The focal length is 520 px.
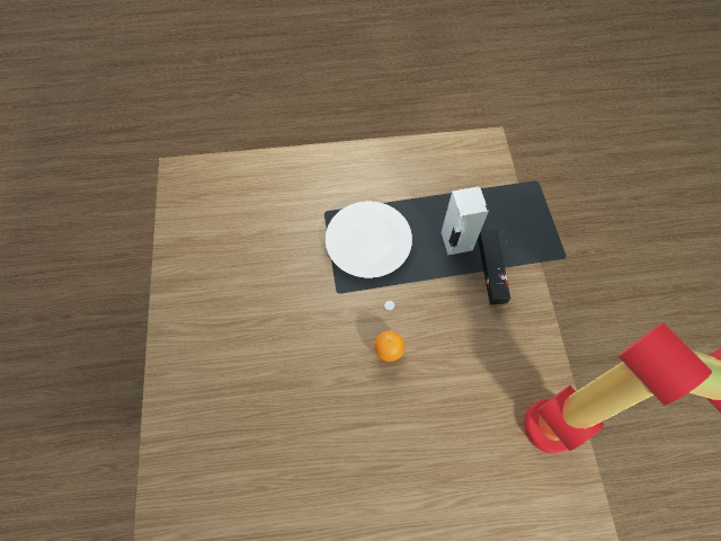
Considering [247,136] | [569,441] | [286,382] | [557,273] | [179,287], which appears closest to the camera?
[569,441]

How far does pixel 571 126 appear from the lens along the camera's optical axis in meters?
2.471

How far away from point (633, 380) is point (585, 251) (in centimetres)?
146.5

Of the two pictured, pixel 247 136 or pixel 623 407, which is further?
pixel 247 136

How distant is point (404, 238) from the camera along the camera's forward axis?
136.6 cm

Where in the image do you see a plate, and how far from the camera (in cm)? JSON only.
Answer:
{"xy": [368, 239], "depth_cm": 137.6}

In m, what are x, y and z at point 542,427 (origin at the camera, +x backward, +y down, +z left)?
(-1.126, 0.339, -0.392)

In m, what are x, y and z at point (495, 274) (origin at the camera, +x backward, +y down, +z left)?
(-1.293, 0.010, -0.333)

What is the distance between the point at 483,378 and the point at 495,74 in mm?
1893

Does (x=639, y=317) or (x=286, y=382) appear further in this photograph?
(x=639, y=317)

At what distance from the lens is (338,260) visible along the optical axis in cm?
133.8

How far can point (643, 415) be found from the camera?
1912 mm

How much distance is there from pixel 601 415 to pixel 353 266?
65.7 cm

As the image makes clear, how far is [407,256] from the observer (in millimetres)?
1339

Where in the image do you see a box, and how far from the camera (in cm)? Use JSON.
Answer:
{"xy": [463, 220], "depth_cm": 120.1}

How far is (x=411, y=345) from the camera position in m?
1.259

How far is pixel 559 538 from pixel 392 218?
2.716 ft

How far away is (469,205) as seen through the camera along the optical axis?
1.191 m

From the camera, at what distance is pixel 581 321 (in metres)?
2.065
